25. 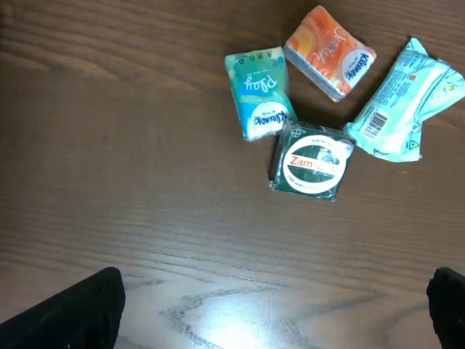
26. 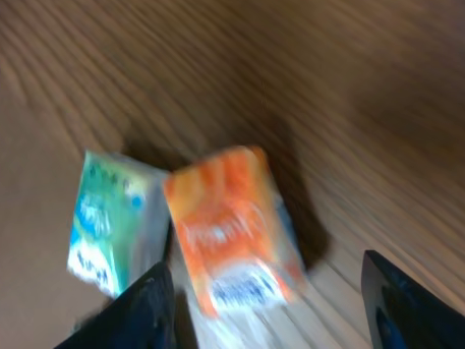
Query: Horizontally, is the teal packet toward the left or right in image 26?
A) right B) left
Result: B
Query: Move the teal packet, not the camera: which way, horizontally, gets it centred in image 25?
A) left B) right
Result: A
